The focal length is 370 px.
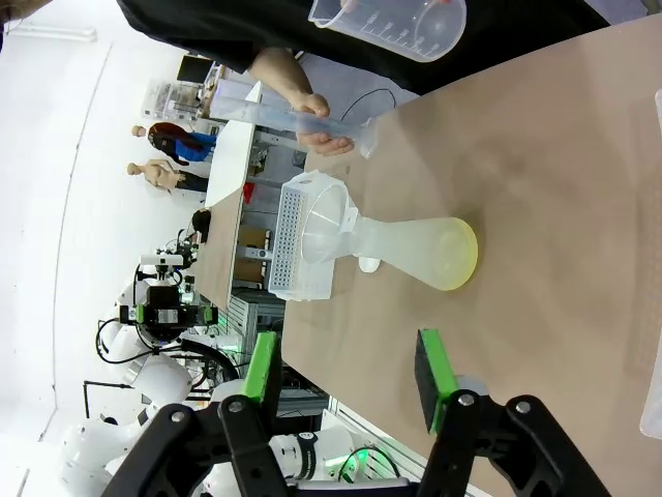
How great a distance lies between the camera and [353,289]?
0.742m

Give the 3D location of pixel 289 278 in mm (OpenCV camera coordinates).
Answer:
(-113, 57, 984)

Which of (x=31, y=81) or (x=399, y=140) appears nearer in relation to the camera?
(x=399, y=140)

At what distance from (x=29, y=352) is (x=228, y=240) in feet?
9.982

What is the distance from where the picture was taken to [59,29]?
294.2 centimetres

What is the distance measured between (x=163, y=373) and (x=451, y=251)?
0.534m

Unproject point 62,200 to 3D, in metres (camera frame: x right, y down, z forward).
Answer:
(-2.778, -0.576, 3.165)

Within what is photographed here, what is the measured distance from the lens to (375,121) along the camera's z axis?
2.450 feet

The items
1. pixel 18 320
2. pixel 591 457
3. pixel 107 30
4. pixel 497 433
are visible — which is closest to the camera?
pixel 497 433

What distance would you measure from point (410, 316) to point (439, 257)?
0.526 feet

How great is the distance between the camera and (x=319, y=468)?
807 millimetres

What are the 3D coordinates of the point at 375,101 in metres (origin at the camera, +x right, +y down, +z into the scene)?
(0.284, -1.001, 2.302)

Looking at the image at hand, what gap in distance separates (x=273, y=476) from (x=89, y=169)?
4224 millimetres

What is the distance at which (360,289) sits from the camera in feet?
2.369

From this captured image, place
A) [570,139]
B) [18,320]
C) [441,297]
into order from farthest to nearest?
[18,320], [441,297], [570,139]

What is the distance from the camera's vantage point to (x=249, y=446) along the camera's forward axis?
85mm

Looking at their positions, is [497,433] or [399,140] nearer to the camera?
[497,433]

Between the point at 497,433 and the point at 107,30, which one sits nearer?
the point at 497,433

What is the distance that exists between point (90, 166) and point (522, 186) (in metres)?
4.106

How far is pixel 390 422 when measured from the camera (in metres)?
0.584

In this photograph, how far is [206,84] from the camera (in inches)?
139.86

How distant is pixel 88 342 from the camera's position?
3273mm

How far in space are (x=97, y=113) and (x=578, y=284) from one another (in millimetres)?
4407
